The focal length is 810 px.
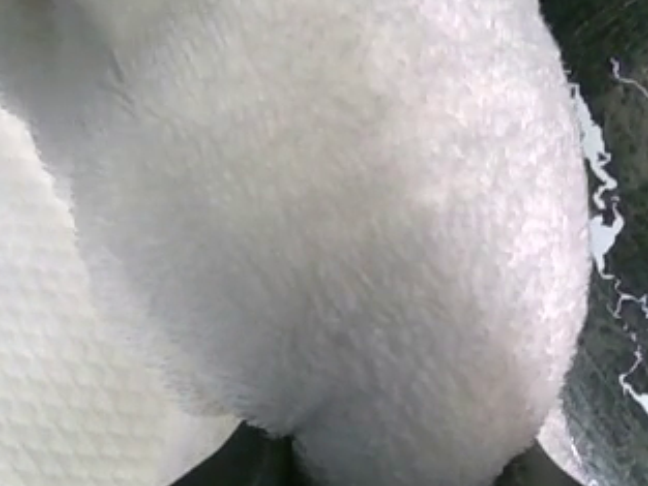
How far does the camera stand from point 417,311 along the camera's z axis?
0.100m

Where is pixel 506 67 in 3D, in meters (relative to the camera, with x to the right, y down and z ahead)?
(0.024, -0.023, 0.106)

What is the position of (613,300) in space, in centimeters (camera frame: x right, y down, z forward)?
(6.8, 1.3, 18.2)

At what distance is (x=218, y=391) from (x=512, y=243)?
44 millimetres

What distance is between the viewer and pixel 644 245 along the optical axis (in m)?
0.182

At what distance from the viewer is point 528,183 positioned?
0.345 ft

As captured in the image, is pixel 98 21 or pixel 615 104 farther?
pixel 615 104

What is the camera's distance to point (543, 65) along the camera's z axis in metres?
0.111

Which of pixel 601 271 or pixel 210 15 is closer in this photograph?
pixel 210 15

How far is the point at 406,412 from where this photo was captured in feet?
0.332

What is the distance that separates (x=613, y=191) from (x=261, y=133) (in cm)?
11.2

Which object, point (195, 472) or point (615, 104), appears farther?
point (615, 104)

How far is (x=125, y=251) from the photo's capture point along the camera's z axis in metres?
0.111

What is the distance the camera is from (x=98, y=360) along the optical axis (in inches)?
6.94

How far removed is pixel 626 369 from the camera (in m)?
0.181

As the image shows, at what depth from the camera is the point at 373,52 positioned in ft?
0.327

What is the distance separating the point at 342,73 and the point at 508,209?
2.7 centimetres

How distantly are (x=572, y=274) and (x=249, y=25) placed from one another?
0.054m

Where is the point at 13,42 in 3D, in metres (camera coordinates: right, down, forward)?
(-0.042, -0.027, 0.118)

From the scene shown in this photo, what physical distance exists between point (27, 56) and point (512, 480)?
0.287 ft
